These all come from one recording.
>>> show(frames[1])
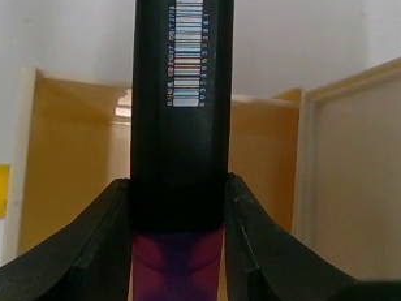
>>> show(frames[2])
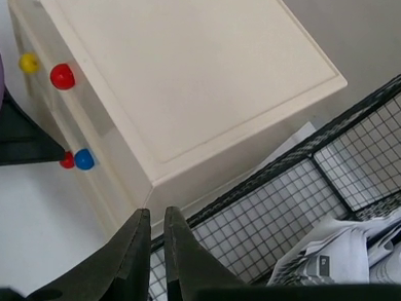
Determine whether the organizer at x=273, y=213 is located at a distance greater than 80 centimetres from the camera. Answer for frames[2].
no
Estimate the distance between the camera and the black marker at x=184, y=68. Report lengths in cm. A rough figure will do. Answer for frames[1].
13
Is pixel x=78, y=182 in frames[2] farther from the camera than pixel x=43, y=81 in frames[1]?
yes
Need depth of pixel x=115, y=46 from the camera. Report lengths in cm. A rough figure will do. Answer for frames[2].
26
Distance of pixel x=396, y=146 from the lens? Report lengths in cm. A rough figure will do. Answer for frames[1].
13
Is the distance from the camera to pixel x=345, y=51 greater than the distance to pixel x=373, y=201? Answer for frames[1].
yes
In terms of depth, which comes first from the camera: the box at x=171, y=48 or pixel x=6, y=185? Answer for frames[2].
box at x=171, y=48
